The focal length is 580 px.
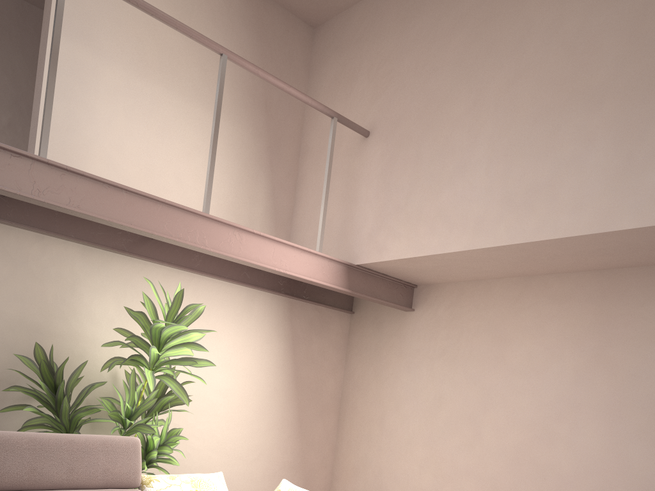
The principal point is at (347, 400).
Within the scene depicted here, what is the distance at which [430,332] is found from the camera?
4.48 meters

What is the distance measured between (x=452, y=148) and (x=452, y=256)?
2.19ft

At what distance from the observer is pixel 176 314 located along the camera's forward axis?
339 cm

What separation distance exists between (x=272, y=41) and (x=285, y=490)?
354 centimetres

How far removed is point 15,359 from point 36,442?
981 millimetres

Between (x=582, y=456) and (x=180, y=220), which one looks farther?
(x=582, y=456)

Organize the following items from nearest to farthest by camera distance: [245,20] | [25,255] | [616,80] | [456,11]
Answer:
[616,80] < [25,255] < [456,11] < [245,20]

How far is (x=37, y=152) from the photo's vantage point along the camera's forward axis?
3446mm

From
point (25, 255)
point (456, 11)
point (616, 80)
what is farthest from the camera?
point (456, 11)

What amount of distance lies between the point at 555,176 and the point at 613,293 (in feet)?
2.76

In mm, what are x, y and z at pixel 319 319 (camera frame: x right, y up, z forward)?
(-234, 687, 4912)

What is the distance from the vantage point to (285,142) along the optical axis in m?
4.65

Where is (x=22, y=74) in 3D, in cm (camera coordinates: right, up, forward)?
(-272, 273, 485)

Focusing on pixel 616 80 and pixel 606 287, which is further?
pixel 606 287

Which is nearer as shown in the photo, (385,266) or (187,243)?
(187,243)

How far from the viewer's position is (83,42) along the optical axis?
11.7ft

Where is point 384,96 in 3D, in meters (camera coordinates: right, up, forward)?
(0.26, 2.14, 4.08)

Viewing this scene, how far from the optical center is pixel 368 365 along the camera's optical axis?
16.2 feet

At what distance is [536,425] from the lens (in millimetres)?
3780

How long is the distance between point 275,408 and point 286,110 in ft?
7.83

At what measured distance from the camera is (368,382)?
4.92 m

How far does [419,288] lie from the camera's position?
460 cm

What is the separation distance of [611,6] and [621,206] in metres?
1.06
